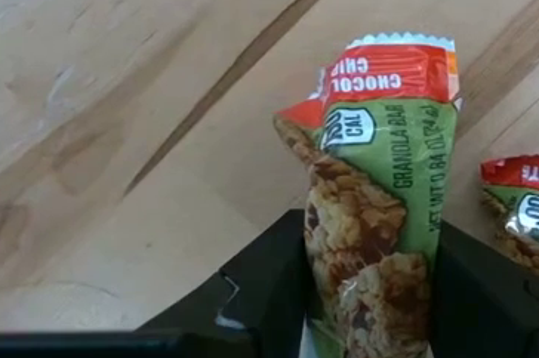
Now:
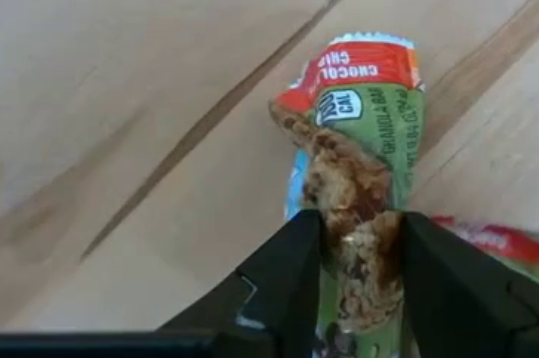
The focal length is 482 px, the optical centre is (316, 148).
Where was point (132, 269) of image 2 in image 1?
[182, 205]
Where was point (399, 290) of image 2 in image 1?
moved
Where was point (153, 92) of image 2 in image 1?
[206, 1]
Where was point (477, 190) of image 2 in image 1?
out of view
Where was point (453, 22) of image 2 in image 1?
out of view
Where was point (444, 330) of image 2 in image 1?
on the gripper
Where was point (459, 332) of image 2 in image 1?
on the gripper
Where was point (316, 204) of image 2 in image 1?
moved
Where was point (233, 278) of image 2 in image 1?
on the gripper
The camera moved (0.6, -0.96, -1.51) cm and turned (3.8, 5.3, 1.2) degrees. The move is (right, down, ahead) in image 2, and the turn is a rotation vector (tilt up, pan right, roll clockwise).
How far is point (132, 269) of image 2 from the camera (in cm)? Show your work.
In image 1: (182, 205)
Lens distortion: small
Without the rotation = (182, 205) rotated by (-3.8, -5.3, -1.2) degrees = (132, 243)
Parallax in y = 243 - 269 = -26 px
Pixels from centre = 243 - 148 = 95 px
Depth = (focal length * move down - pixels from centre * move ahead) / parallax = (482 * (-0.96) - 95 * (-1.51)) / (-26) = (-462.72 - (-143.45)) / (-26) = -319.27 / (-26) = 12.3 cm
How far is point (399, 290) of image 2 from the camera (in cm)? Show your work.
In image 1: it moved, so can't triangulate
Estimated depth: about 9.9 cm
